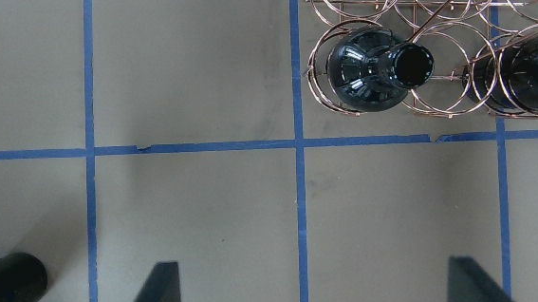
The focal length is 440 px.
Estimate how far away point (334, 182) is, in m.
0.515
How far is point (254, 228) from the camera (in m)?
0.514
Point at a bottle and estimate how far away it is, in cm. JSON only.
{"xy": [374, 67], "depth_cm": 32.0}
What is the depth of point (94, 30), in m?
0.517
